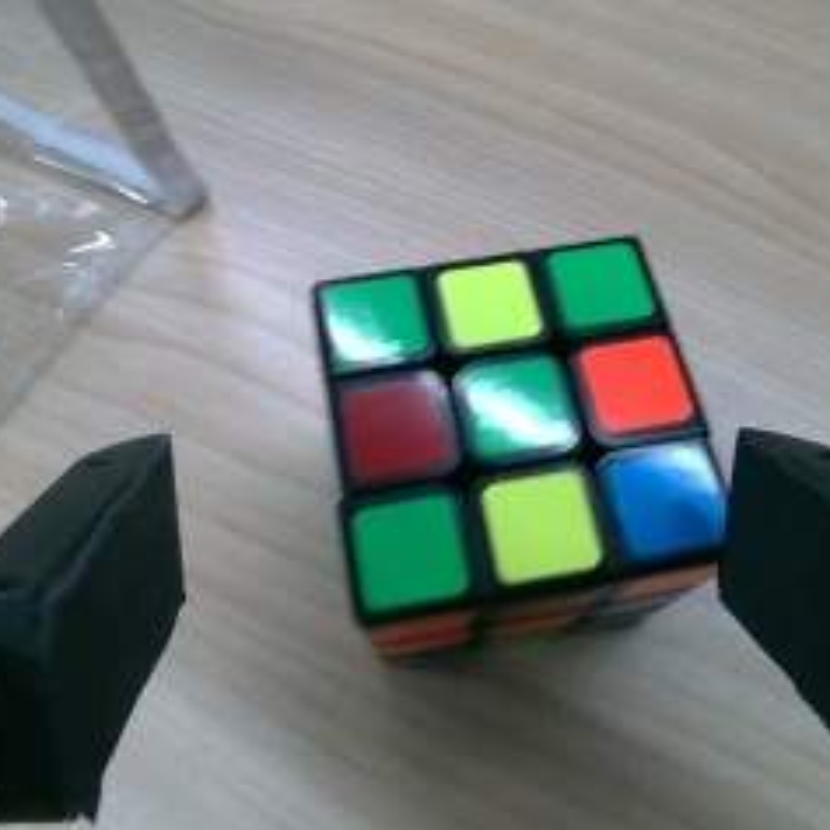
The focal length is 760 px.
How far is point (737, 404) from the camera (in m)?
0.17
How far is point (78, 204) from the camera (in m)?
0.20
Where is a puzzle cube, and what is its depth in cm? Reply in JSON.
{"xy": [530, 509], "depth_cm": 11.2}
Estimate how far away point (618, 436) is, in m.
0.12
